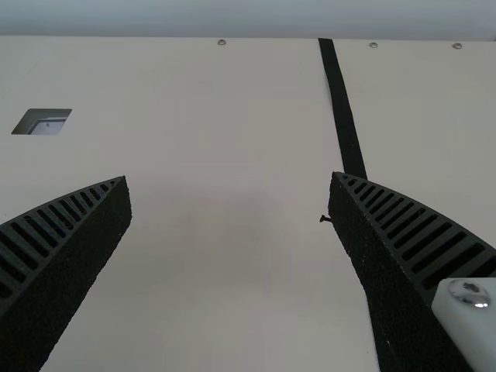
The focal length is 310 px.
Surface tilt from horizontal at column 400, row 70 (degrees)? 0
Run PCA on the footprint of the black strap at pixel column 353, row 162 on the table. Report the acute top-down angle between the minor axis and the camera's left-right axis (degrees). 3
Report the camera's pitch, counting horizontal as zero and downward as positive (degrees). 53
